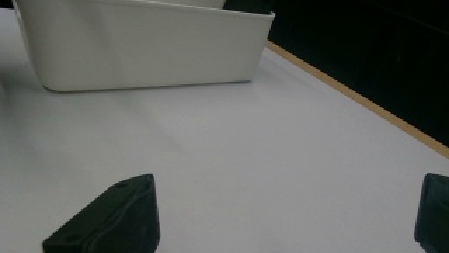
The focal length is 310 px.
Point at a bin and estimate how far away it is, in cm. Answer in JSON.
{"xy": [139, 45], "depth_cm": 31.2}
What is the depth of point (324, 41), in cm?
157.9
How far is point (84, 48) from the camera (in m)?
0.283
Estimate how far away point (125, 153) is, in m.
0.258
